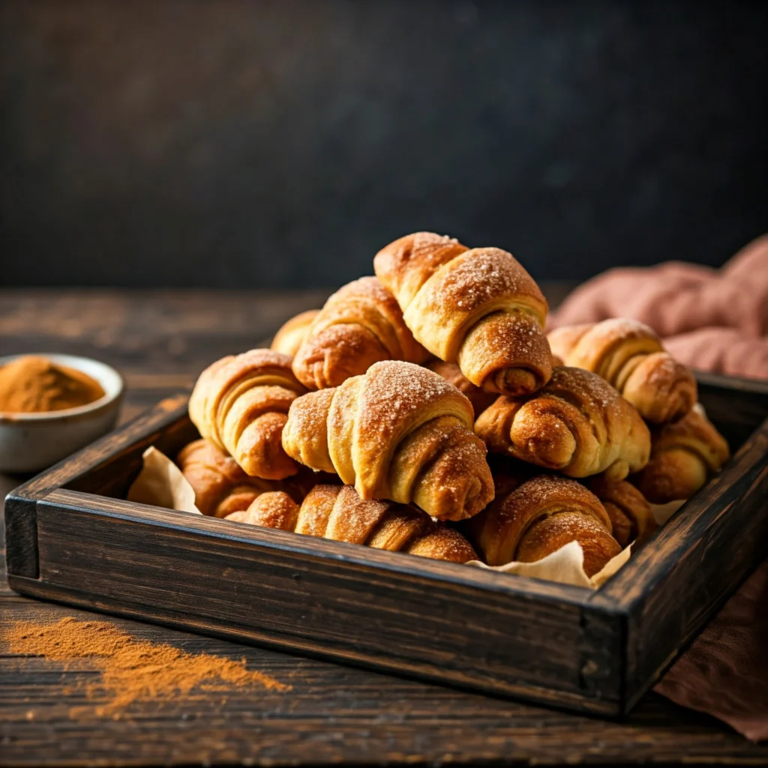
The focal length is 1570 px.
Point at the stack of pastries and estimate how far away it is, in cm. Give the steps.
Location: (449, 420)
Edge pixels: (192, 412), (714, 427)
Size in the image = √((714 - 192)² + (427 - 412)²) = 522 px
Physical size ≈ 23.6 cm
Distance = focal length · physical size / size in the image = 1570 · 23.6 / 522 = 71.0 cm
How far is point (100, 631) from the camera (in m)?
0.693
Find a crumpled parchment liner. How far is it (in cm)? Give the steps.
Location: (562, 568)
Edge pixels: (469, 565), (628, 558)
Size in the image = √((628 - 469)² + (565 - 558)²) = 159 px
Physical size ≈ 6.7 cm
Distance = focal length · physical size / size in the image = 1570 · 6.7 / 159 = 66.2 cm
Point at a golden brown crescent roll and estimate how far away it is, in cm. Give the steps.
Location: (359, 522)
Edge pixels: (230, 515), (470, 545)
Size in the image = √((470 - 230)² + (545 - 515)²) = 242 px
Physical size ≈ 10.4 cm
Distance = focal length · physical size / size in the image = 1570 · 10.4 / 242 = 67.5 cm
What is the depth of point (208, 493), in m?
0.740
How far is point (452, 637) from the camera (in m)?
0.638
